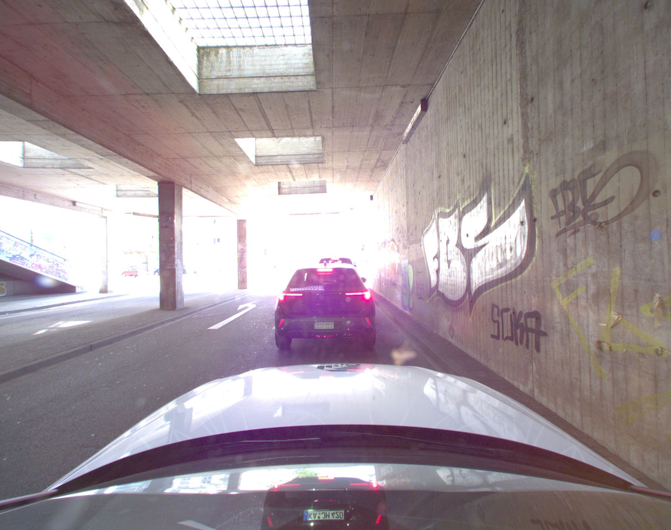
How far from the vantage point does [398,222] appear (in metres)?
8.43

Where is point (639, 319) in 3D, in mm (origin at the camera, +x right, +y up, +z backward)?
(2037, -362, -1803)

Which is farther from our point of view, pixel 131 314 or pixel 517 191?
pixel 131 314

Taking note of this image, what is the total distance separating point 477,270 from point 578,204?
1.70 metres

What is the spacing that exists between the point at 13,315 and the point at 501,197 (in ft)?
48.7

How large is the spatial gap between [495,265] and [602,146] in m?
1.64

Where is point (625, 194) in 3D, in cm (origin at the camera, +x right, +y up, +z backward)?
(204, 48, -188)

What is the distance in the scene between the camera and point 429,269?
5.76m

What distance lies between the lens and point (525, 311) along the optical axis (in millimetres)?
2868

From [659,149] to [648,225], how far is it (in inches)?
18.3

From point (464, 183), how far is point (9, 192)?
16.9 m

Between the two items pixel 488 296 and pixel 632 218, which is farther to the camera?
pixel 488 296

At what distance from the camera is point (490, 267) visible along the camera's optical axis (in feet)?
11.5

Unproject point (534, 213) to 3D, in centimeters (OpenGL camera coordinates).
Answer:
(202, 52, -272)

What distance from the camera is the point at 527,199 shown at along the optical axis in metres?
2.79

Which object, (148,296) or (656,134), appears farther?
(148,296)

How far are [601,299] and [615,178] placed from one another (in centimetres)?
89

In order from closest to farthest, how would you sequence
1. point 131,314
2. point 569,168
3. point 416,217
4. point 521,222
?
1. point 569,168
2. point 521,222
3. point 416,217
4. point 131,314

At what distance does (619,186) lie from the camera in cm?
192

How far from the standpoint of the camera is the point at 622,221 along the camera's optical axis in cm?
190

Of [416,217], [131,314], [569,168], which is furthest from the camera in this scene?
[131,314]

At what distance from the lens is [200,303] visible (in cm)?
979

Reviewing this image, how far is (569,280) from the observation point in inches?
91.7
